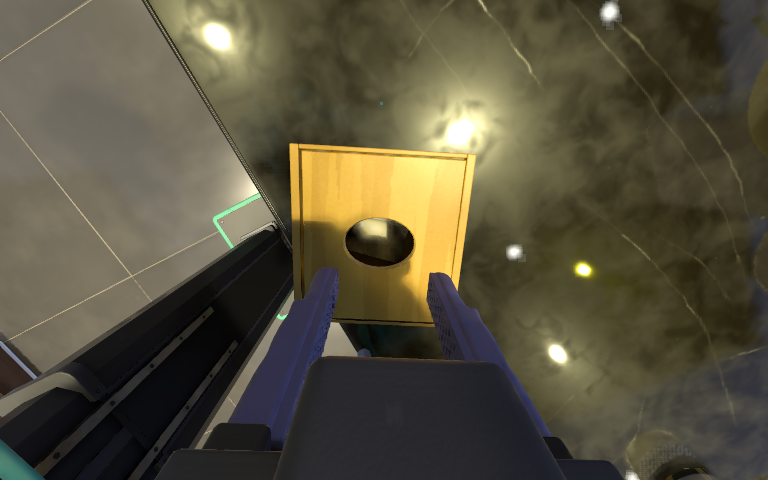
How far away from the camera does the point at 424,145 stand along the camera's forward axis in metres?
0.268

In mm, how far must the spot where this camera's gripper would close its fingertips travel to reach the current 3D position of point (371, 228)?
120

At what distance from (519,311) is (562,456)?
27.2 cm

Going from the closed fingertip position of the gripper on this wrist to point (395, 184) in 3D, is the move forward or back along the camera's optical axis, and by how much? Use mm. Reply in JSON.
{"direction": "forward", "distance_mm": 36}

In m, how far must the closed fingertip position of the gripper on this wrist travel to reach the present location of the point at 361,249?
0.122

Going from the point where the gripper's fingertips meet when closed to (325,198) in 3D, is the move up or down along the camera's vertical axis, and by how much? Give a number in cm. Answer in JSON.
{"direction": "up", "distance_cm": 5.2}

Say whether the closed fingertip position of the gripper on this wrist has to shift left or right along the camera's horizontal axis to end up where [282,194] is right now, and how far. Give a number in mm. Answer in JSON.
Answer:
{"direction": "left", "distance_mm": 93}

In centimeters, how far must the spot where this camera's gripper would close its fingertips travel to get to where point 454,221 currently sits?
7.6

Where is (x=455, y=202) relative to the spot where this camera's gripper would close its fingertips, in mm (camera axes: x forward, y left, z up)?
(40, -49, 50)

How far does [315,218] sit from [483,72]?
0.606 ft

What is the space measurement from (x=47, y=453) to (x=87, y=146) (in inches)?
48.01

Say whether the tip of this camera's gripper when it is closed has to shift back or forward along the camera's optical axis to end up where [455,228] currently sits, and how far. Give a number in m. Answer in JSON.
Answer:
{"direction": "forward", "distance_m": 0.046}

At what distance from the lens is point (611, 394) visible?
0.348m

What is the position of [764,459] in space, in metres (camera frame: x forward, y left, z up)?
(0.379, -0.476, -0.274)

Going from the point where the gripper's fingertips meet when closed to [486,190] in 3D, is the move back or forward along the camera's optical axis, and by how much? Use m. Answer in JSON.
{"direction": "forward", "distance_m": 0.113}

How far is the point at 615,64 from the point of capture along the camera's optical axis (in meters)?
0.251

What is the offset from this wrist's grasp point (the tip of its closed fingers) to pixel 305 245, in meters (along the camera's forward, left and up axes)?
(0.048, 0.055, 0.020)

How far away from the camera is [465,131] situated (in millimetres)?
265

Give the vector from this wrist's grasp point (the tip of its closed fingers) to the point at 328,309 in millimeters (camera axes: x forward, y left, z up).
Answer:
(-40, 23, -5)

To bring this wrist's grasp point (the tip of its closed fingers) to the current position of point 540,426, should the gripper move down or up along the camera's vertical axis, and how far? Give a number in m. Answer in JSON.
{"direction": "down", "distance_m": 0.022}
